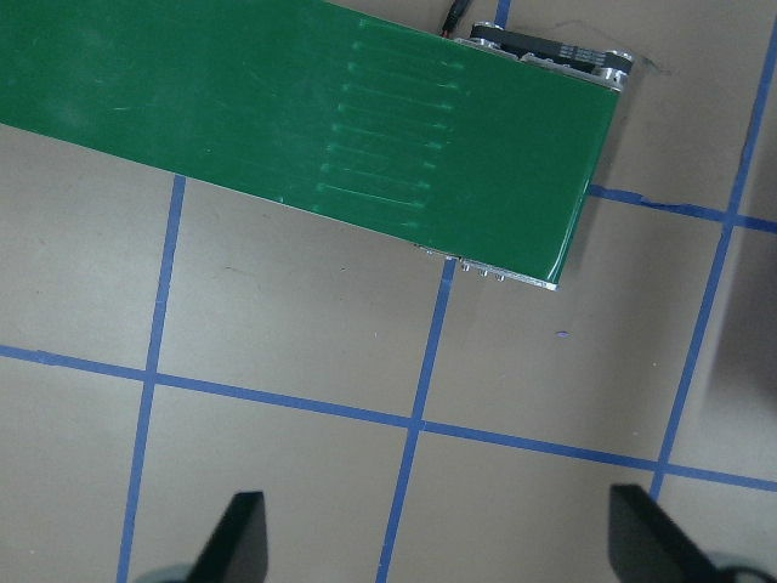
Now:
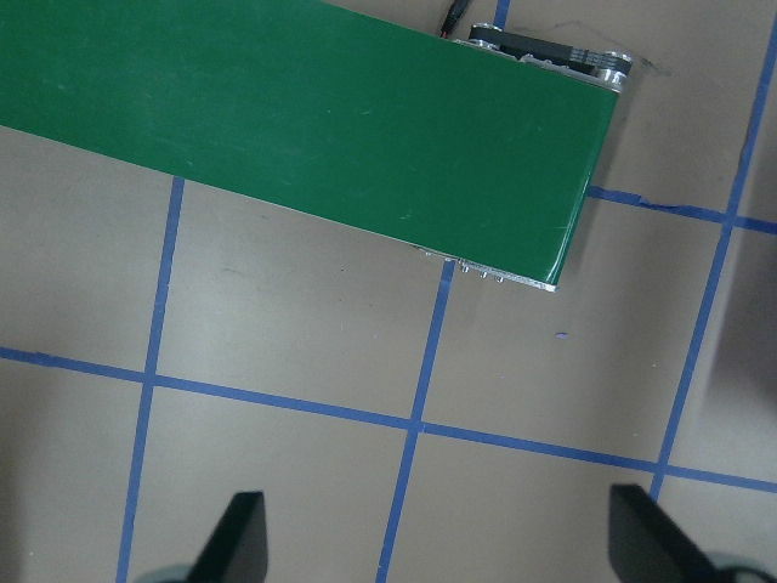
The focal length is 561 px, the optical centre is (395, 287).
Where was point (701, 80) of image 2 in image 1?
[701, 79]
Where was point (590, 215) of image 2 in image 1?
[591, 214]
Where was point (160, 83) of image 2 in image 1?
[162, 81]
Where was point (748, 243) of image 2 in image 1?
[748, 242]
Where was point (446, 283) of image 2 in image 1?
[447, 282]
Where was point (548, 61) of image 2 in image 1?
[549, 59]
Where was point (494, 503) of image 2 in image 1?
[495, 502]
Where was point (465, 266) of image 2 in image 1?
[466, 265]
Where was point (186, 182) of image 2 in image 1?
[187, 181]
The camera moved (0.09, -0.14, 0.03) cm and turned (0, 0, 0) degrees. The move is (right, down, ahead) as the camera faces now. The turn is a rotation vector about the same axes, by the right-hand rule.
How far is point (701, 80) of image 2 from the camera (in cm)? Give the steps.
Match in image 1: (701, 79)
Lens distortion: small
Without the rotation = (701, 79) rotated by (0, 0, 0) degrees = (701, 79)
Shift in y = 79 - 80 = -1 px, too small to triangulate
Estimated depth: about 47.9 cm
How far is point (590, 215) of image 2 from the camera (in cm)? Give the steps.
Match in image 1: (591, 214)
Lens distortion: small
Without the rotation = (591, 214) rotated by (0, 0, 0) degrees = (591, 214)
Shift in x = 591 - 590 = 1 px, too small to triangulate
Estimated depth: about 49.3 cm
